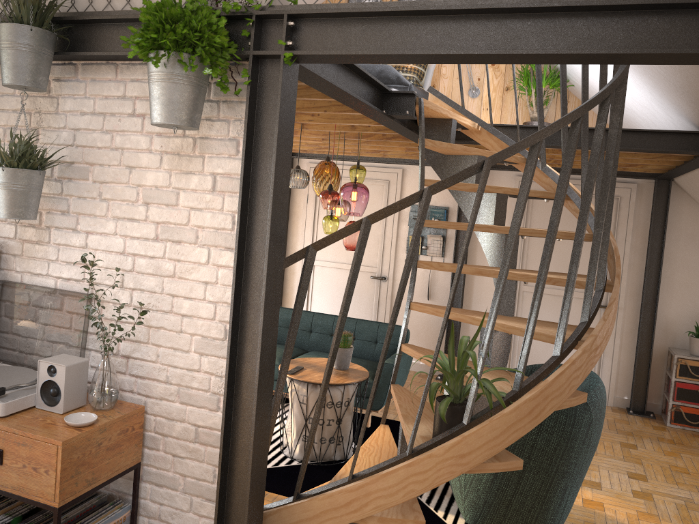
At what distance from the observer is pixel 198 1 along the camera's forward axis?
2.17 metres

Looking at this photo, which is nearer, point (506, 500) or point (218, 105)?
point (218, 105)

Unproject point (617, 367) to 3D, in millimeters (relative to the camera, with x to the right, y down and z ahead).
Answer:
(2762, 1352, 6236)

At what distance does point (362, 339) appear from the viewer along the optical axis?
18.4ft

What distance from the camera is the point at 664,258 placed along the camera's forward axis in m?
6.07

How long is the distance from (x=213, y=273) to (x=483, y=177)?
1107 millimetres

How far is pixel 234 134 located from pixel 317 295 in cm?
515

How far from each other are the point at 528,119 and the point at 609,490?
148 inches

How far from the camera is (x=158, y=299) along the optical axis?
2447mm

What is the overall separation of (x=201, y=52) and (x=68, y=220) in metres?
1.03

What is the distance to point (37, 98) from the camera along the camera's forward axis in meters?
2.64

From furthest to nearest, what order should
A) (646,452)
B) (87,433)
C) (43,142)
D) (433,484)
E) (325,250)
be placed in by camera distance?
(325,250) → (646,452) → (43,142) → (433,484) → (87,433)

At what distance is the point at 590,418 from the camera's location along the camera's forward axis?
130 inches

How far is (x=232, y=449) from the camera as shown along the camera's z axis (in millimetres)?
2300

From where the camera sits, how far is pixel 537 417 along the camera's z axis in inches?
94.6

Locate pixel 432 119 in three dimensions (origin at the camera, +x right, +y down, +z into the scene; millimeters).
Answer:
(530, -750, 3865)

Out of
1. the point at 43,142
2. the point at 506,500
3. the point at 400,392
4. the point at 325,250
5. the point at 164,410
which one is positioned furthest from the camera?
the point at 325,250

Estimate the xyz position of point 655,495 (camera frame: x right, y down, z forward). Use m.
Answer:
(2.14, 1.81, 4.22)

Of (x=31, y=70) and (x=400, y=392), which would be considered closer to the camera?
(x=31, y=70)

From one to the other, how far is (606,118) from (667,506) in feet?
9.64

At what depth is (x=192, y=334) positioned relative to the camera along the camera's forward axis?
7.87 ft

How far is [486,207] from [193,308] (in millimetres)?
1934

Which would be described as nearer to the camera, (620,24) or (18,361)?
(620,24)
